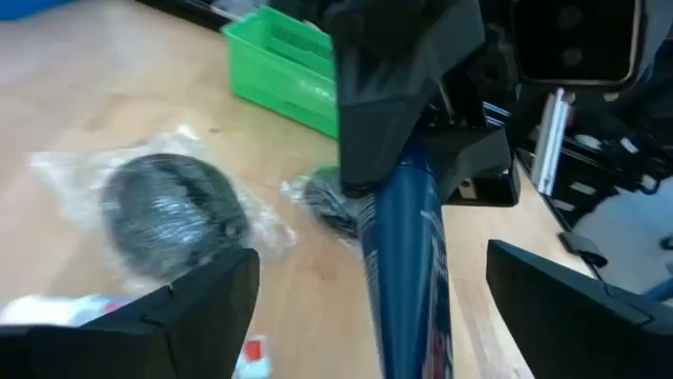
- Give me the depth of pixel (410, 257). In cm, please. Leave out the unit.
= 8.8
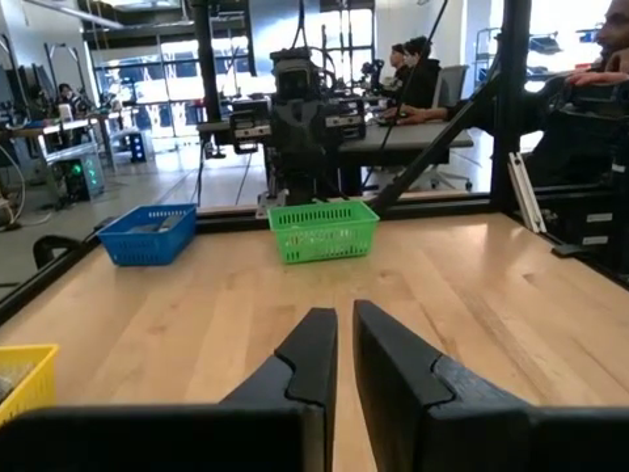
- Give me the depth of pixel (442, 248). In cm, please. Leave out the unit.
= 63.8
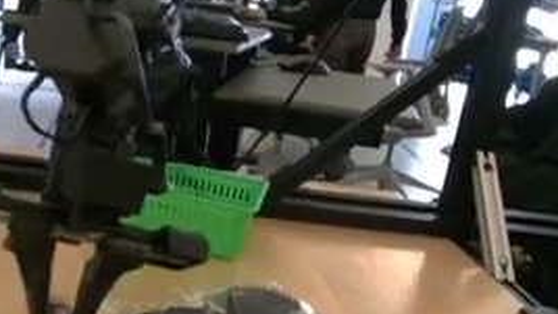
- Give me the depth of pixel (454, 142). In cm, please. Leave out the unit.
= 82.4
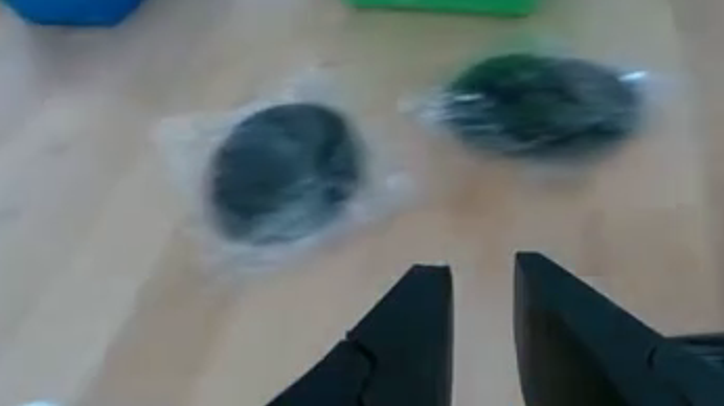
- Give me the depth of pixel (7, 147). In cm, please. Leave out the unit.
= 40.8
